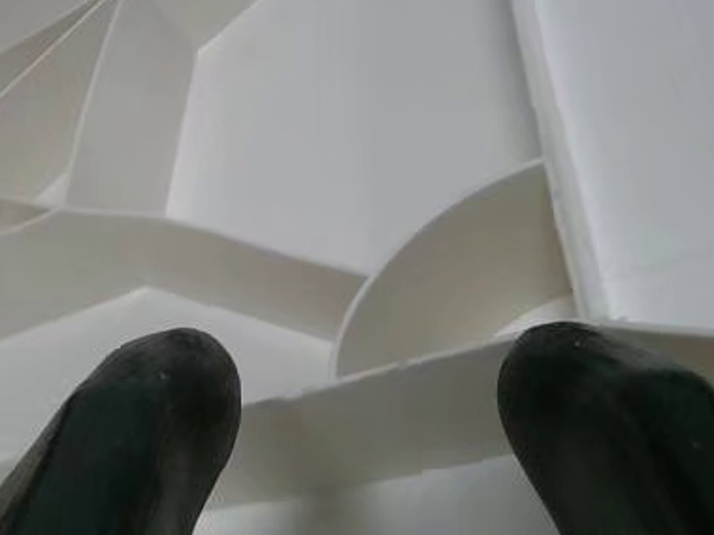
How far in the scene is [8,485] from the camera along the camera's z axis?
63 millimetres

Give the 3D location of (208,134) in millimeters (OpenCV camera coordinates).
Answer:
(-42, -37, 217)

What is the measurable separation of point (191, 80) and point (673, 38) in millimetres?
143

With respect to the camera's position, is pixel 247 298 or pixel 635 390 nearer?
pixel 635 390

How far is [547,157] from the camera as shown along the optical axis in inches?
5.20

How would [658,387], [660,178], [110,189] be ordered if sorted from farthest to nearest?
[110,189], [660,178], [658,387]

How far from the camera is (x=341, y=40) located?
0.207 metres

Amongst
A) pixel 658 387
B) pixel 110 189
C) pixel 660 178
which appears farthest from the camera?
pixel 110 189

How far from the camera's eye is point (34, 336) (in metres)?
0.204

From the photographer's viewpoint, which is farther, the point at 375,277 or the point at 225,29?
the point at 225,29

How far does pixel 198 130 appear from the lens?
0.221 meters

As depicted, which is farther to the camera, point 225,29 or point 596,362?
point 225,29

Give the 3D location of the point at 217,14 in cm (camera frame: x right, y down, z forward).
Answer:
(-4.5, -8.1, 25.0)

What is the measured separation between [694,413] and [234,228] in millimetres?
132

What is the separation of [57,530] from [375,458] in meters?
0.077

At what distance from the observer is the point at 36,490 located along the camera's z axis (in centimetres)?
6.1

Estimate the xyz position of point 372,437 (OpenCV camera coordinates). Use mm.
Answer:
(2, 29, 129)

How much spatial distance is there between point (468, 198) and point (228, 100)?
4.40 inches

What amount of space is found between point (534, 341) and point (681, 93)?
0.074 m

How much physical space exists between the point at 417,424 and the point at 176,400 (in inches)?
2.21

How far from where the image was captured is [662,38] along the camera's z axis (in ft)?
0.501

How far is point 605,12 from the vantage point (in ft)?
0.533

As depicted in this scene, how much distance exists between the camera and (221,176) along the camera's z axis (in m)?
0.202
